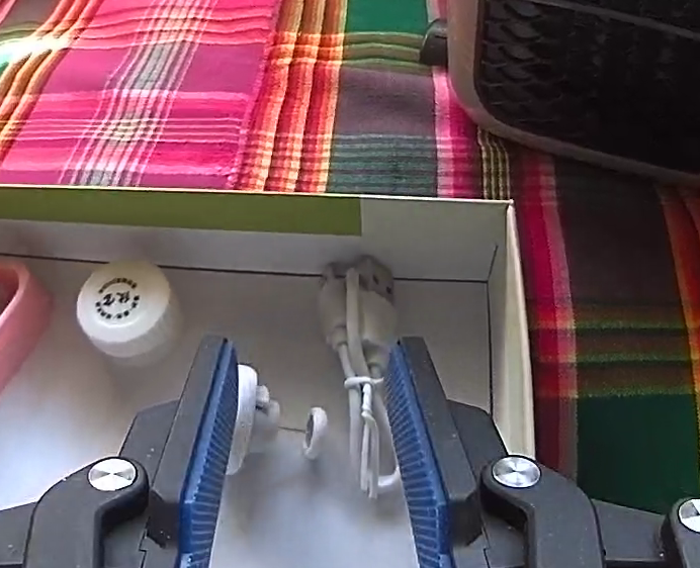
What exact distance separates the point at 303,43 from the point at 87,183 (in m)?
0.106

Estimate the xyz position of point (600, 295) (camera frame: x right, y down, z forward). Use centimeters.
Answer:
(7.3, 0.5, 17.3)

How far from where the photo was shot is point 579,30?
6.02 inches

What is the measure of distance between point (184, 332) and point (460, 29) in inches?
4.73

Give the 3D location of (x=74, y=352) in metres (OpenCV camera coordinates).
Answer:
(-0.079, 0.022, 0.169)

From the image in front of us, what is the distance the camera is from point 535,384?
161 mm

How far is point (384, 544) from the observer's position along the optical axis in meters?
0.139

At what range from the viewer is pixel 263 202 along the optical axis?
0.154m

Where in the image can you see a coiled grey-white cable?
(362,330)

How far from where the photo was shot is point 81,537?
0.068m

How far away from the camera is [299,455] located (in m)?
0.152

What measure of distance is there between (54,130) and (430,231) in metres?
0.159

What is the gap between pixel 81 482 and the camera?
0.078 meters

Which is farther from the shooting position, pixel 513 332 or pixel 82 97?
pixel 82 97

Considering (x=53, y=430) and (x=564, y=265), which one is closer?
(x=53, y=430)

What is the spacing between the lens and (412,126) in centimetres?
21.3

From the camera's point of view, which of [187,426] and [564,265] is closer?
[187,426]

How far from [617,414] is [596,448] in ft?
0.037
